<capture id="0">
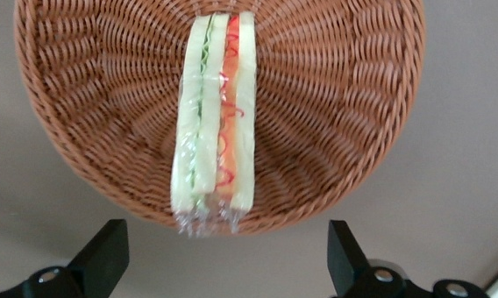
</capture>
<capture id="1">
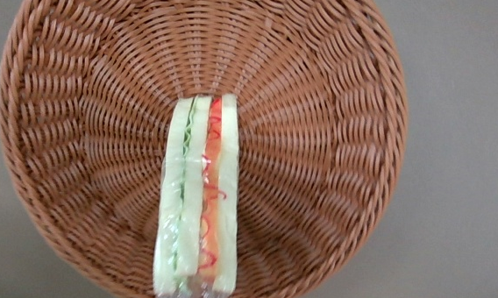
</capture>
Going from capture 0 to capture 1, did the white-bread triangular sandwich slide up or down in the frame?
down
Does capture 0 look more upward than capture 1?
no
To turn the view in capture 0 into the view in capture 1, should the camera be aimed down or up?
up
